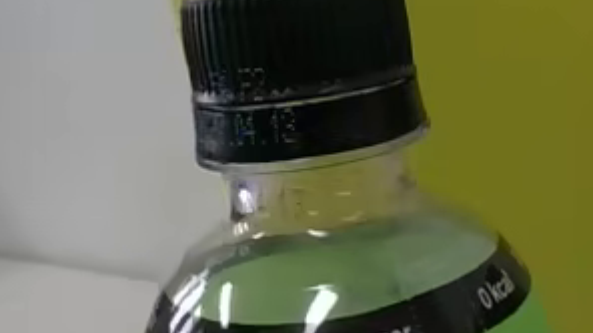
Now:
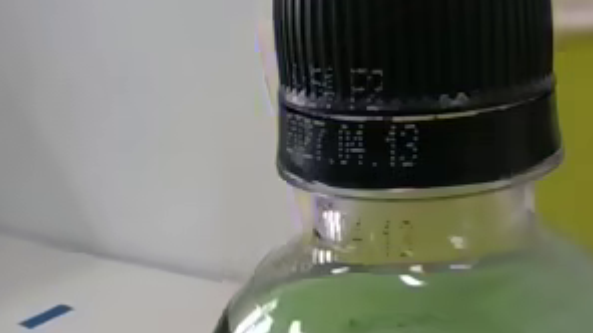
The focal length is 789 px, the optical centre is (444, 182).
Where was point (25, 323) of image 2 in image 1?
out of view
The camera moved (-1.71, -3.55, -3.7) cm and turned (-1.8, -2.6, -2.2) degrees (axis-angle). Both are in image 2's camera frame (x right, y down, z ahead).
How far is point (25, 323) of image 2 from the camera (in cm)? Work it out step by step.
In image 1: out of view, so can't triangulate
Estimated depth ≈ 59.0 cm
